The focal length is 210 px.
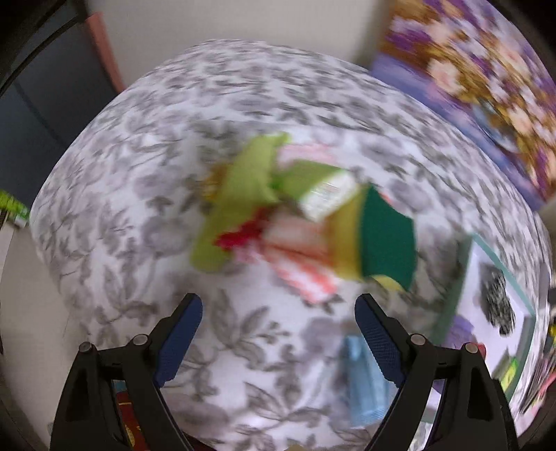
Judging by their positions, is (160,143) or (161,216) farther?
(160,143)

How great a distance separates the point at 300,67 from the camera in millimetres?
328

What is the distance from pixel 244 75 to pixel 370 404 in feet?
1.71

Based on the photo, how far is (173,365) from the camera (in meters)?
0.07

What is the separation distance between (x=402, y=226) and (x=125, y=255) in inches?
11.46

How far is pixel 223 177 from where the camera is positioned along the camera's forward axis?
21.1cm

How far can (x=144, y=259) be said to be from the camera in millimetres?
200

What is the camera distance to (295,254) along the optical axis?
5.95 inches

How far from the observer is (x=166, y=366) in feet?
0.21

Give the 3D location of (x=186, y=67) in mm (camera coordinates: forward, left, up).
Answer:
(339, 207, 392)

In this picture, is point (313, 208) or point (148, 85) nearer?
point (313, 208)

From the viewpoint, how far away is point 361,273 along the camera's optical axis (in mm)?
135

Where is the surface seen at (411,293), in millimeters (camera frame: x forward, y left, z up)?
(193, -146, -60)

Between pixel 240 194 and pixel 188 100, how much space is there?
24.5 centimetres

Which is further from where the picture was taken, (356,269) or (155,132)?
(155,132)

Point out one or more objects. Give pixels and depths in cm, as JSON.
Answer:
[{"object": "lime green cloth", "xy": [240, 198], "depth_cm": 20.2}, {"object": "red-and-white striped cloth", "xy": [299, 257], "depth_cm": 15.2}, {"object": "small white packet", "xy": [328, 198], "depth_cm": 15.0}, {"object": "green-and-yellow sponge", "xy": [382, 239], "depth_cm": 14.6}, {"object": "light blue cloth", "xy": [363, 382], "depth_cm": 15.4}]

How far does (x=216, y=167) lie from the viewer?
220mm

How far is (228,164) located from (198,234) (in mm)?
82
